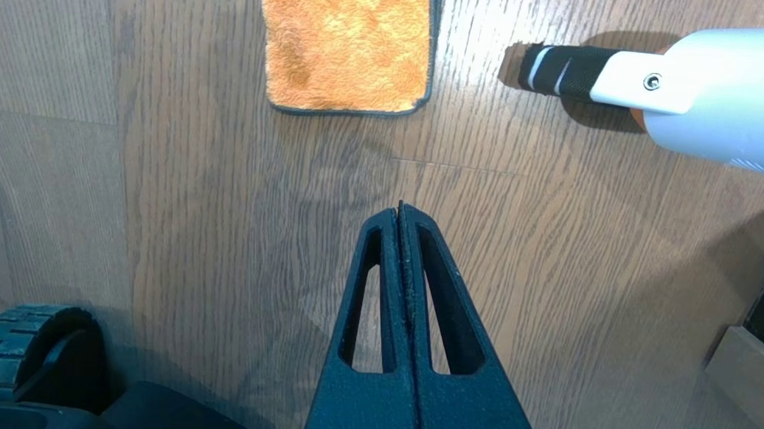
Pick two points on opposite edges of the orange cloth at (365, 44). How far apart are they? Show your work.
Physical size ≈ 14.0 cm
Opposite edges: (266, 44), (435, 44)
Size in the image = 435 − 266 = 169 px
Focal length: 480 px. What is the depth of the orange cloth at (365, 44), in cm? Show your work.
Distance = focal length × physical size / size in the image = 480 × 14.0 / 169 = 39.8 cm
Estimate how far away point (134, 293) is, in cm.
49.7
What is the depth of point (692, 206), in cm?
43.8
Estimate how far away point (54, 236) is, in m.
0.478
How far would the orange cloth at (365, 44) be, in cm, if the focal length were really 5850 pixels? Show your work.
Distance = focal length × physical size / size in the image = 5850 × 14.0 / 169 = 484.6 cm
